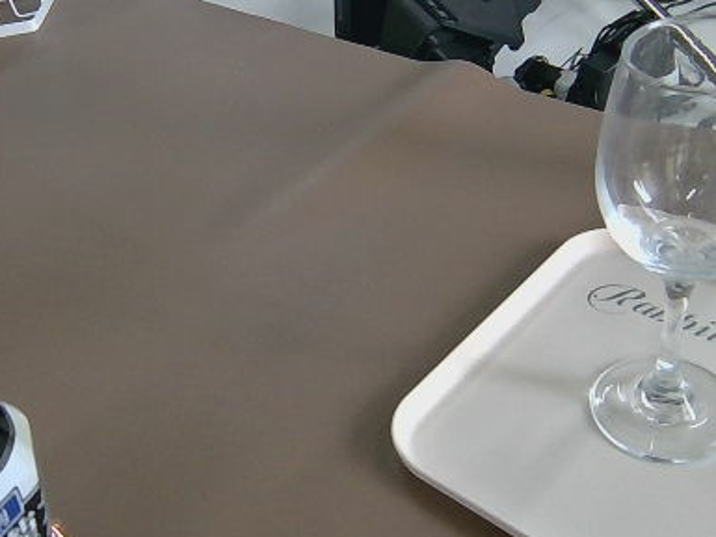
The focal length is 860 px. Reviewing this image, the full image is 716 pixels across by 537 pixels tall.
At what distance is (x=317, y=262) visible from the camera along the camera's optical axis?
22.67 inches

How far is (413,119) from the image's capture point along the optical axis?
0.702 meters

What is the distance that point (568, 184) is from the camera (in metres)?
0.610

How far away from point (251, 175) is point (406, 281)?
0.184 metres

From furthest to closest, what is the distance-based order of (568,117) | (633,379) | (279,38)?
(279,38)
(568,117)
(633,379)

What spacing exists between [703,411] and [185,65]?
1.967ft

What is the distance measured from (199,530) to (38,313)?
0.227 meters

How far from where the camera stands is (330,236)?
0.598 meters

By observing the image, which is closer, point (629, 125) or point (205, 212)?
point (629, 125)

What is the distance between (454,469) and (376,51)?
0.488 meters

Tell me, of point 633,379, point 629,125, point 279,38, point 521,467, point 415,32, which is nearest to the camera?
point 629,125

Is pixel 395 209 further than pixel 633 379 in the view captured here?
Yes

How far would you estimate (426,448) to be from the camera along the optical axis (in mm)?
445

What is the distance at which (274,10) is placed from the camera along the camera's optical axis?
1.193 meters

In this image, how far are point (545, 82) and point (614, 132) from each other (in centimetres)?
54.5

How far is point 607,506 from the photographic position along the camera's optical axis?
41.0 centimetres

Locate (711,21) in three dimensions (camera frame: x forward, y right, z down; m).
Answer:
(0.346, 0.136, -0.096)

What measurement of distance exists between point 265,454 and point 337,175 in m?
0.264

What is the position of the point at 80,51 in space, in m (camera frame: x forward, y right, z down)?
(0.919, -0.305, -0.240)

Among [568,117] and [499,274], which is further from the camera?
[568,117]

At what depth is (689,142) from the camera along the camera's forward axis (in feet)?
1.054

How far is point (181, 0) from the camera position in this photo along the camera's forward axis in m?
0.992

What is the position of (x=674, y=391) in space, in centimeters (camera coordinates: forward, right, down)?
(44.4, 15.5, 6.1)
